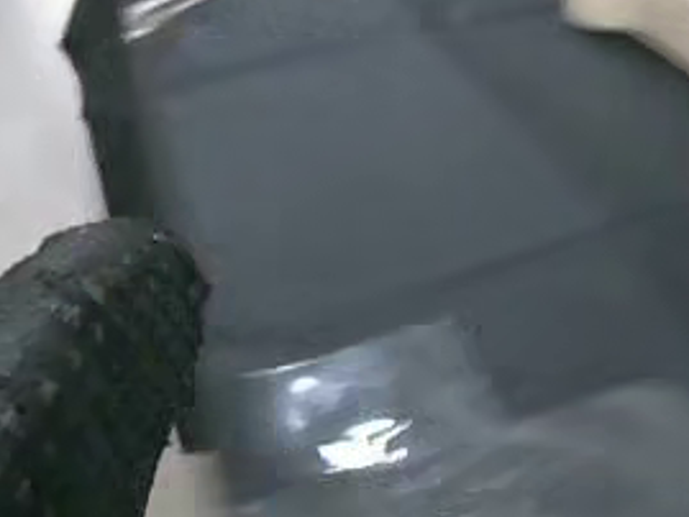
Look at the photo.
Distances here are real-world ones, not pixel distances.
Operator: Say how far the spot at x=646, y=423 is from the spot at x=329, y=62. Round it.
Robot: about 26 cm
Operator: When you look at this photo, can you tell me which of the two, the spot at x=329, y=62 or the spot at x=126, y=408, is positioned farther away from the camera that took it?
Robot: the spot at x=329, y=62
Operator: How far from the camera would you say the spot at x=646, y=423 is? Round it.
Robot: about 24 cm
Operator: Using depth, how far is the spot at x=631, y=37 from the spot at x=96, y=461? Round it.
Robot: about 39 cm
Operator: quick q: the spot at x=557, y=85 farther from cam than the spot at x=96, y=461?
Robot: yes
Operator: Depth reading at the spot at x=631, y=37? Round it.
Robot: about 42 cm
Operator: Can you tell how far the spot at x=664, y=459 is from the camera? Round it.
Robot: about 23 cm
